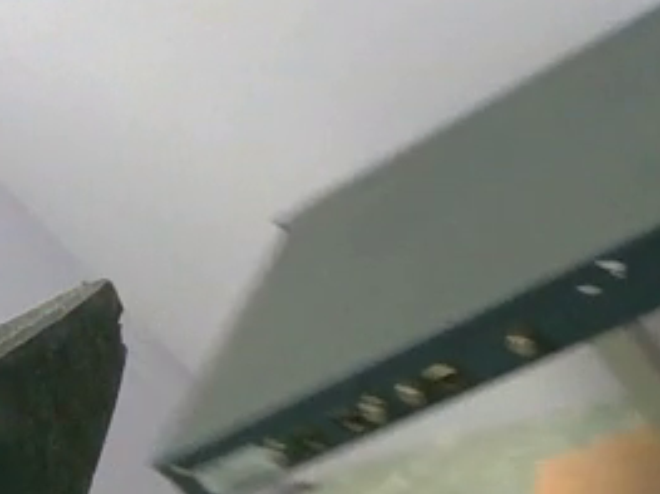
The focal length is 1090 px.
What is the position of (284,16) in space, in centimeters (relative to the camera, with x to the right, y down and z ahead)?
(-3.3, -18.0, 84.9)

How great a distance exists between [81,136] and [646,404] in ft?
1.896

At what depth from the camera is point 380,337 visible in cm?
57.5

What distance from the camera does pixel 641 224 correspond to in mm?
486

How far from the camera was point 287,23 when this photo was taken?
85.2 centimetres

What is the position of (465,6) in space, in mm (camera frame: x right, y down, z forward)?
(100, -176, 780)

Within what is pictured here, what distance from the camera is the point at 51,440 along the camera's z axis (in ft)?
0.440

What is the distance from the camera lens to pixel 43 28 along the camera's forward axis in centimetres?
95.9

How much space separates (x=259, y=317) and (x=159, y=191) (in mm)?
340

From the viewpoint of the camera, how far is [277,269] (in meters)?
0.779

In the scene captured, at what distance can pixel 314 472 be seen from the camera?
3.954ft

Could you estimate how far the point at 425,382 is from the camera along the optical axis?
1.823 feet

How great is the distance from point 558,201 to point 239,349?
0.769 ft

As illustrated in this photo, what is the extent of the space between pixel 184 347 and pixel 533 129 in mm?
588

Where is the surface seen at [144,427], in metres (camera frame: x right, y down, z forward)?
(-0.181, 0.179, 1.139)

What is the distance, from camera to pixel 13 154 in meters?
1.075
